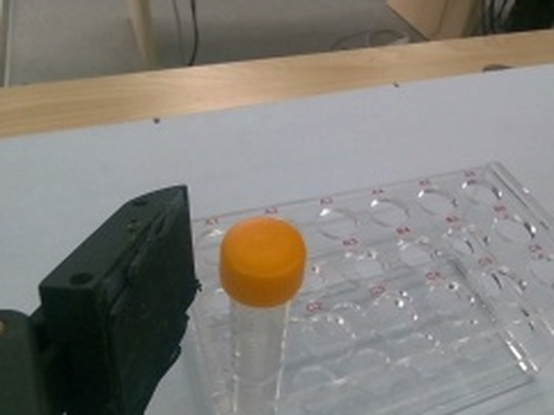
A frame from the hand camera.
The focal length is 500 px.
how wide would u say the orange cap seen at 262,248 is 2 centimeters, roughly.
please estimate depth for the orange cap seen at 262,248 Roughly 12 centimeters from the viewpoint.
